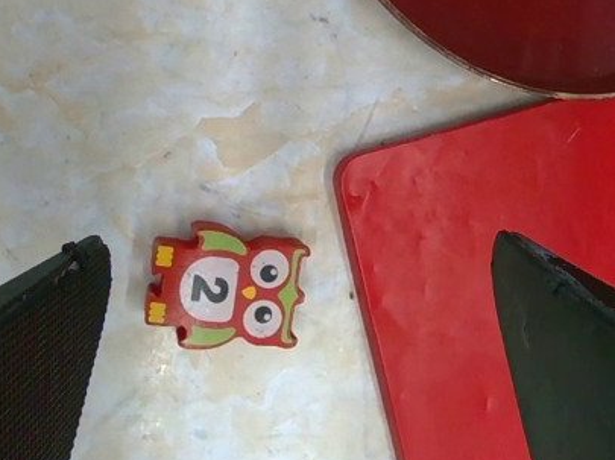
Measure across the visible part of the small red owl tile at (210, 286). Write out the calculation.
Real span ≈ 6.6 cm
Edges: (156, 279), (302, 298)
Span in pixels = √((302 − 156)² + (298 − 279)²) = 147 px
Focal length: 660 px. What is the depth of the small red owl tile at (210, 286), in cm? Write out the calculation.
Depth = focal length × real span ÷ span in pixels = 660 × 6.6 ÷ 147 = 29.6 cm
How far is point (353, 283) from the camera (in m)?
0.324
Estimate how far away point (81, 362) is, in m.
0.129
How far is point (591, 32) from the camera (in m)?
0.340
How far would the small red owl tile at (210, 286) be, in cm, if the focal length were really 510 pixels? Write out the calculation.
Depth = focal length × real span ÷ span in pixels = 510 × 6.6 ÷ 147 = 22.9 cm
